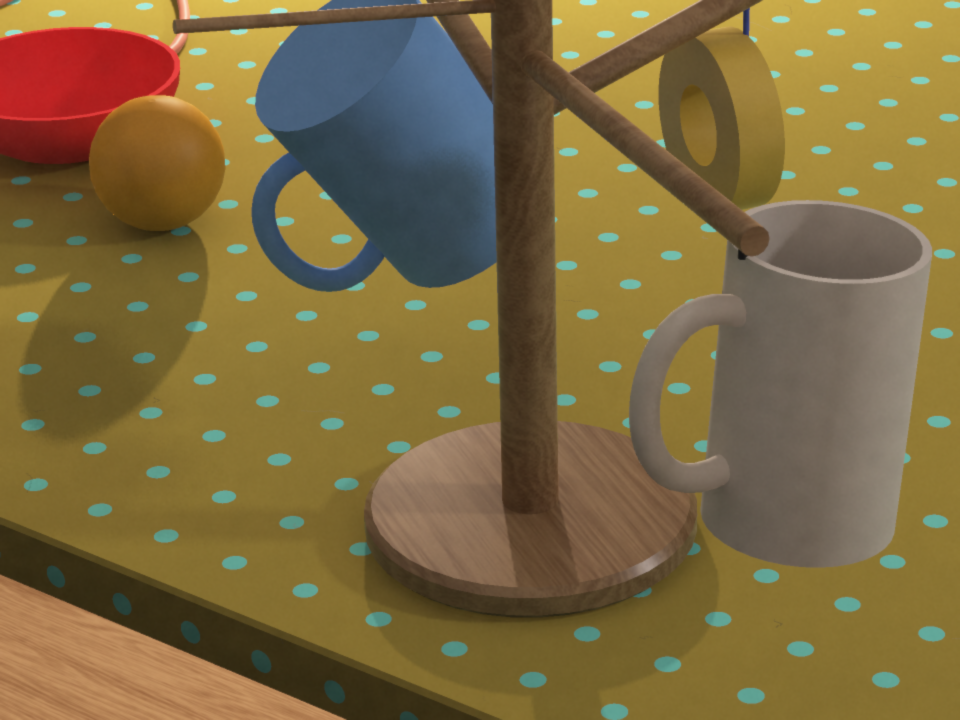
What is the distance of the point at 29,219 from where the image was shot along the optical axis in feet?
4.611

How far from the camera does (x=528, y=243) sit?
41.92 inches

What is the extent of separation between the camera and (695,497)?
3.727ft

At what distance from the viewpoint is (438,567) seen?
109.0 cm

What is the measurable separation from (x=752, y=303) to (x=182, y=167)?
51.7cm

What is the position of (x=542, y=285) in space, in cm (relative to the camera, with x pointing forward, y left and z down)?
(107.5, -2.4, -2.9)

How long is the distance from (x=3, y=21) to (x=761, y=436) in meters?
0.850

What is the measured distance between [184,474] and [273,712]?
1372 millimetres

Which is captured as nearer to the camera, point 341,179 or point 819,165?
point 341,179

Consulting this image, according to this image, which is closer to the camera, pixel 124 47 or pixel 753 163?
pixel 753 163

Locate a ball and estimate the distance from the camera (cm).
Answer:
(157, 163), 134.8 cm

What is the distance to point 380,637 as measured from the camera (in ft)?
3.523

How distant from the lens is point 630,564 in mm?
1089

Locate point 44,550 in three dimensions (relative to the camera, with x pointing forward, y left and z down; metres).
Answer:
(1.145, 0.178, 0.078)

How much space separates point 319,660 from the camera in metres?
1.070

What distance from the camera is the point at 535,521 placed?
1.118 meters

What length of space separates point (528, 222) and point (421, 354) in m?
0.221
